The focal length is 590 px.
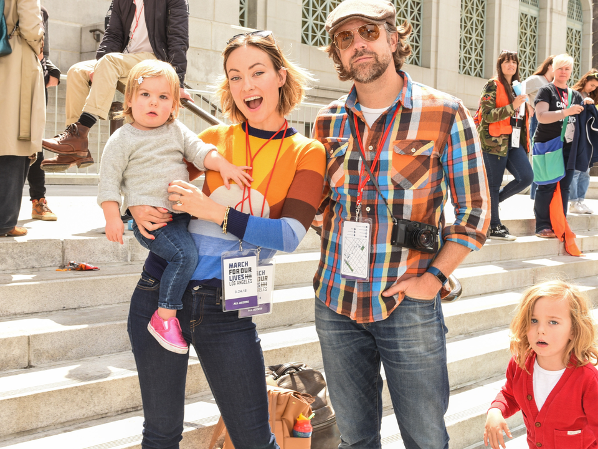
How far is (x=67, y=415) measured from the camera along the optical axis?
3026 mm

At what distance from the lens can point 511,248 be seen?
262 inches

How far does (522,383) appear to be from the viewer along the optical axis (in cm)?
258

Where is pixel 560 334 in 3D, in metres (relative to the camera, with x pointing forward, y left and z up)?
(2.47, -1.10, -0.46)

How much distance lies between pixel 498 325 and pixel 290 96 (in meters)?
3.84

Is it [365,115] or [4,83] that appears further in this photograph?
[4,83]

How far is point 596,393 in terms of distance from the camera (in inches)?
93.4

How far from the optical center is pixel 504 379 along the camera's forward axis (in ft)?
14.8

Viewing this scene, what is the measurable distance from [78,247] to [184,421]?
1708mm

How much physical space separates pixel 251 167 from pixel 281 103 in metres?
0.31

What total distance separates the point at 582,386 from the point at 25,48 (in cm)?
423

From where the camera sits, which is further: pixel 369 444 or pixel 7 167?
pixel 7 167

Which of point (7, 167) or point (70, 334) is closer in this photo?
point (70, 334)

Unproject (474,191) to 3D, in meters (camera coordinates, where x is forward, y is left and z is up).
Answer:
(2.20, -0.66, 0.12)

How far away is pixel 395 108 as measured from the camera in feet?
7.37

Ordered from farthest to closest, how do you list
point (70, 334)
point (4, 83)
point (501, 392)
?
point (4, 83)
point (70, 334)
point (501, 392)

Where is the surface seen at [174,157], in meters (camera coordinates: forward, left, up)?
(2.24, 0.47, 0.25)

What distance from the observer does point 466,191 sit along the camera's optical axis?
220cm

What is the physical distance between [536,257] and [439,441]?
5.34 m

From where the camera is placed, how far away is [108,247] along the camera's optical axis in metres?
4.40

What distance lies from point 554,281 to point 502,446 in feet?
2.44

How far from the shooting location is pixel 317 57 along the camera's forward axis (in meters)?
15.1

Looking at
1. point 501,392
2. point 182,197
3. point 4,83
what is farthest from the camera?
point 4,83
